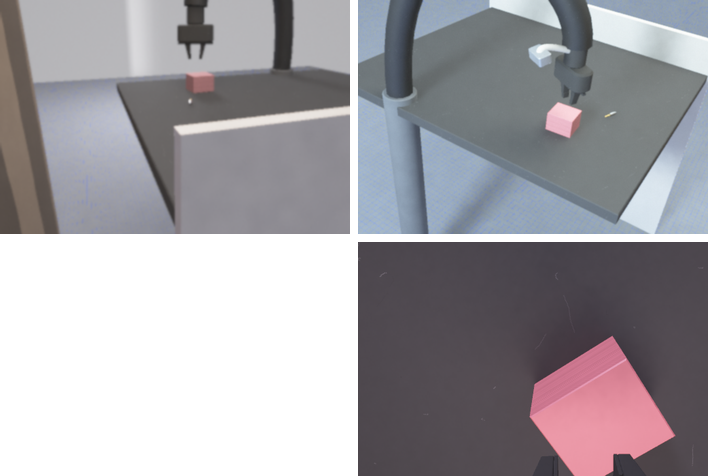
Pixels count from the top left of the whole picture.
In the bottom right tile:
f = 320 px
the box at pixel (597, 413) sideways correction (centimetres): right 1
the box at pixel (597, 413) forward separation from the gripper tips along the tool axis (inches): 2
